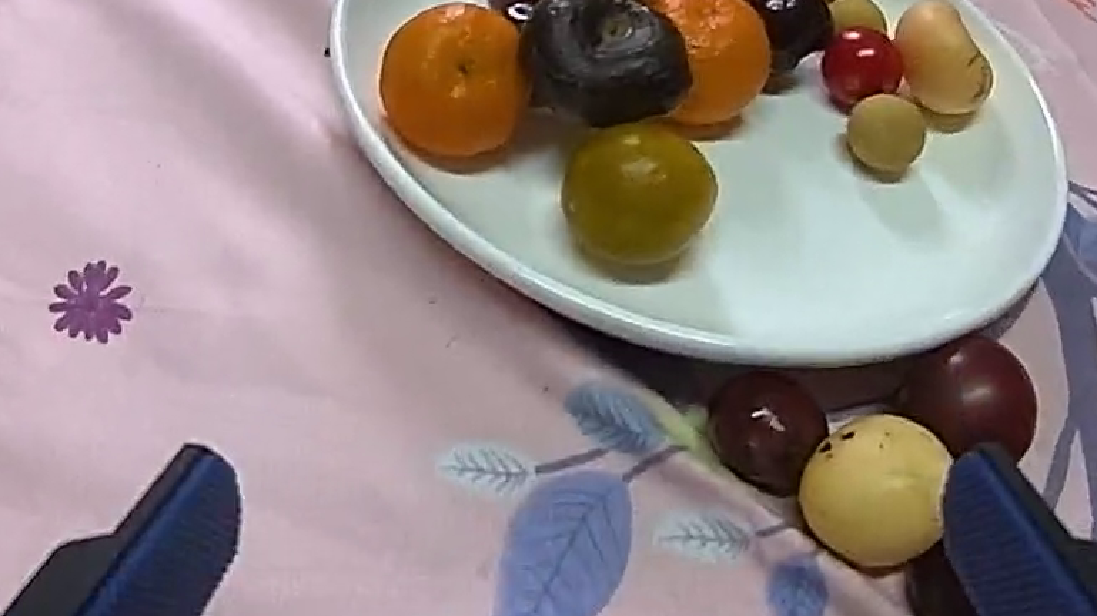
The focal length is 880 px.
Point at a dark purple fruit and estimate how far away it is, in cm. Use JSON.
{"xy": [604, 53], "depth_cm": 23.7}
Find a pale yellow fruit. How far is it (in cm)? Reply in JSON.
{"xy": [875, 488], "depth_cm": 18.1}
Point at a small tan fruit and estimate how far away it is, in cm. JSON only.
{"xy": [885, 134], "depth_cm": 28.1}
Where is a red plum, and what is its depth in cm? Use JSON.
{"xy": [982, 391], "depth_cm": 20.4}
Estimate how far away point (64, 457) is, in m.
0.182
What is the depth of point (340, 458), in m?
0.199
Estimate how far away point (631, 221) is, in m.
0.226
